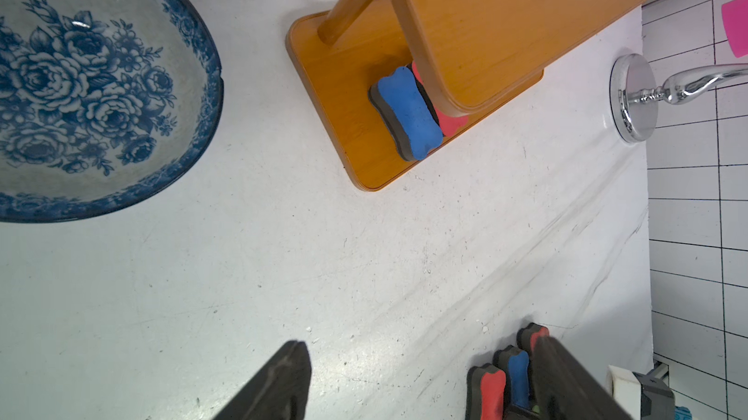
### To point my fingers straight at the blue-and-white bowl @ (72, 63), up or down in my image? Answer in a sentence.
In the wrist camera frame, the gripper points at the blue-and-white bowl @ (72, 63) by going up.

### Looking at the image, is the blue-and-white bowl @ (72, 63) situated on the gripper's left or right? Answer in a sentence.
The lateral correction needed for the blue-and-white bowl @ (72, 63) is to the left.

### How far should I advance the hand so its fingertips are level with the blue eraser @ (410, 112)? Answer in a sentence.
For the fingertips to be even with the blue eraser @ (410, 112), the arm must advance 0.188m.

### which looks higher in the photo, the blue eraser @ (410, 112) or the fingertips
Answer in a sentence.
The blue eraser @ (410, 112) is higher in the photo.

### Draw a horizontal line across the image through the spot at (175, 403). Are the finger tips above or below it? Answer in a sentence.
In the image, the finger tips are above the spot at (175, 403).

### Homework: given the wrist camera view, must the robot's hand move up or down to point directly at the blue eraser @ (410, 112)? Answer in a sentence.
To point right at the blue eraser @ (410, 112), the image-frame shift for the gripper is up.

